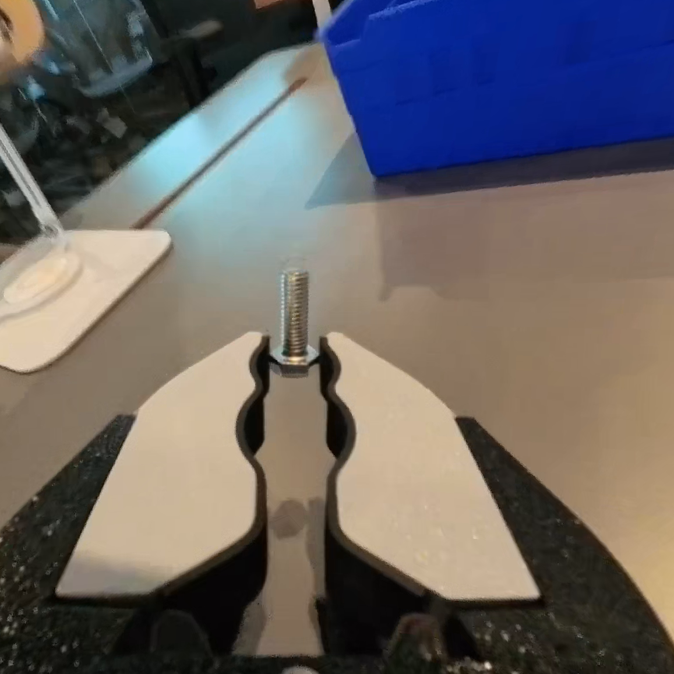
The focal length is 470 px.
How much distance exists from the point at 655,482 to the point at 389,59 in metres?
0.267

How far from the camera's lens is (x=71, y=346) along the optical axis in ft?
1.061

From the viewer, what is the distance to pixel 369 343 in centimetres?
24.4

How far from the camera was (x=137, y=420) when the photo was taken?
0.089 meters

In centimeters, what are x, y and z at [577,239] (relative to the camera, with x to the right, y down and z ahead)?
(12.2, -4.8, 26.0)

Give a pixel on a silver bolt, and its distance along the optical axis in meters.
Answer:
[294, 317], 0.132 meters

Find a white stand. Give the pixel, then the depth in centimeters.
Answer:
(56, 296), 38.0 centimeters

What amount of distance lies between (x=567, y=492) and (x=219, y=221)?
0.331 metres

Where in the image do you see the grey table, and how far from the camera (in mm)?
(583,356), 206 mm

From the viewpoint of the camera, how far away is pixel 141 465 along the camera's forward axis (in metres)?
0.079

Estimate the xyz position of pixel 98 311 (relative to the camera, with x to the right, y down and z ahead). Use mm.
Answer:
(-181, -18, 341)

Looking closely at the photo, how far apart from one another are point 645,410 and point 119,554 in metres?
0.186

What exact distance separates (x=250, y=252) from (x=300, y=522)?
221 millimetres

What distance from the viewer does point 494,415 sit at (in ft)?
0.640

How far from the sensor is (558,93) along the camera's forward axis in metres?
0.297

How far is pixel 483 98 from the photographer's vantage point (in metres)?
0.309

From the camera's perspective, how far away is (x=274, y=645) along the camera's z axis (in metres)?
0.150
